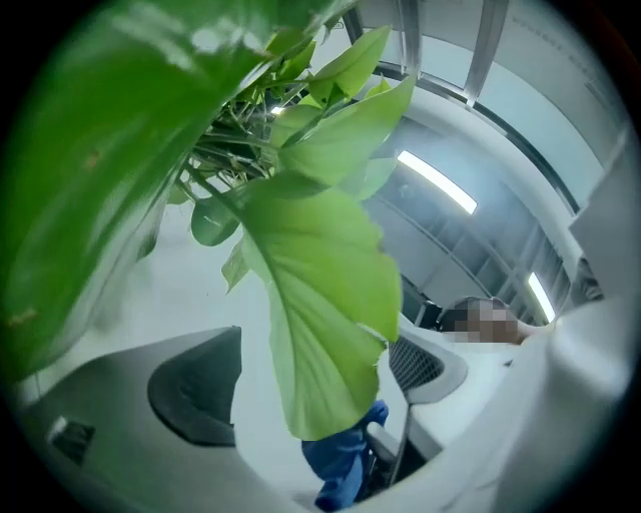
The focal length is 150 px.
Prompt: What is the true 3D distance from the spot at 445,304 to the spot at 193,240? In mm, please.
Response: Estimated: 2298 millimetres.

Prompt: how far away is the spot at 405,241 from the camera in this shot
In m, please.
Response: Approximately 1.683 metres.

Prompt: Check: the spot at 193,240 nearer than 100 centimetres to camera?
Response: Yes

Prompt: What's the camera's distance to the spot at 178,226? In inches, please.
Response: The depth is 16.1 inches.

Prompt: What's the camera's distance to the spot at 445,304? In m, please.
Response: About 1.467 metres.

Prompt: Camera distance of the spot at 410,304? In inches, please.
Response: About 67.7 inches.

